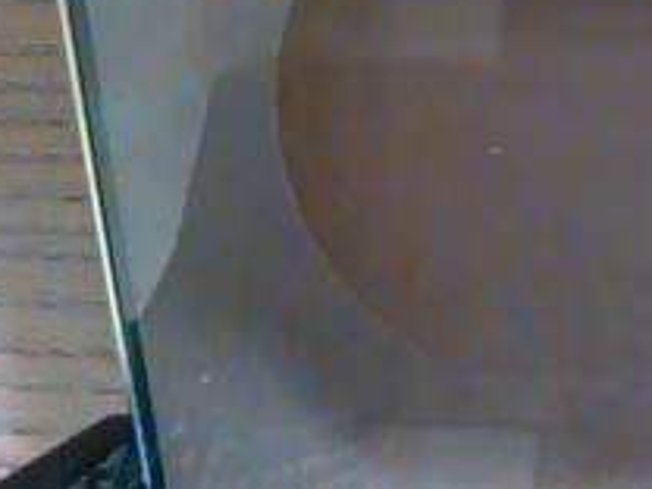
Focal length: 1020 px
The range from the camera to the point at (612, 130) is 7.8 cm.
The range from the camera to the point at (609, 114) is 7.7 cm.
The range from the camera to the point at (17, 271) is 10.2 cm.
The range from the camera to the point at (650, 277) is 8.2 cm.
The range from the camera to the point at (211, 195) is 8.8 cm.
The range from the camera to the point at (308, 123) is 8.4 cm.
